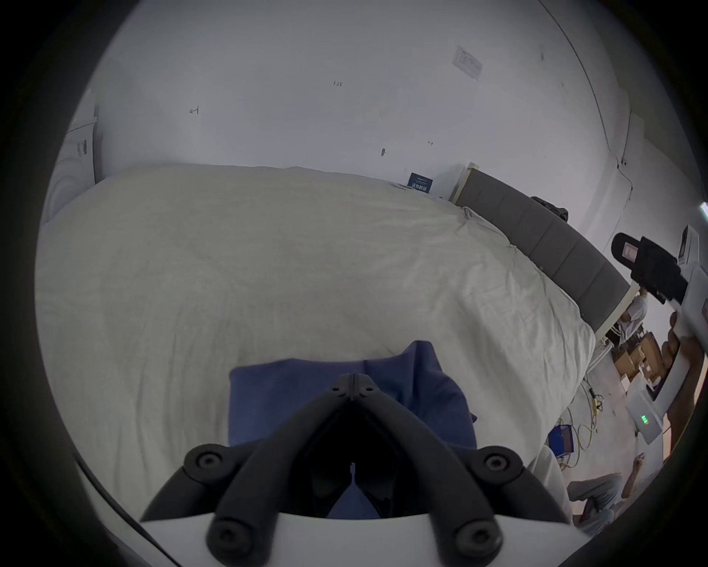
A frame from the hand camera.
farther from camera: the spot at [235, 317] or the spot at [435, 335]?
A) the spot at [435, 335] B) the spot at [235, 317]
A
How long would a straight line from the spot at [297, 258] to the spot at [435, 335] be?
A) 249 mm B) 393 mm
A
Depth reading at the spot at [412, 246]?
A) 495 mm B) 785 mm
A
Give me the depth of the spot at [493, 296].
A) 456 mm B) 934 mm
A
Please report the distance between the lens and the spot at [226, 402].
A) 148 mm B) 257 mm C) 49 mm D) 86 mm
A
